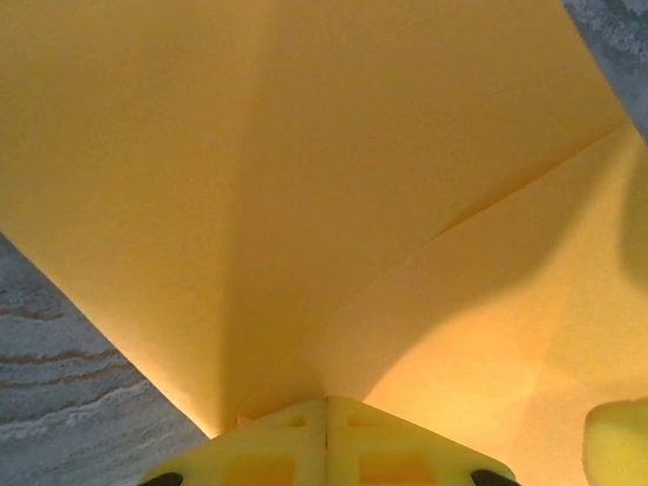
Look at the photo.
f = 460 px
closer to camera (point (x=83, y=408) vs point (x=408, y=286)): Point (x=83, y=408)
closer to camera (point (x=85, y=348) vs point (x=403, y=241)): Point (x=85, y=348)
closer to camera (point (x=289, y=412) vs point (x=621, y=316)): Point (x=289, y=412)
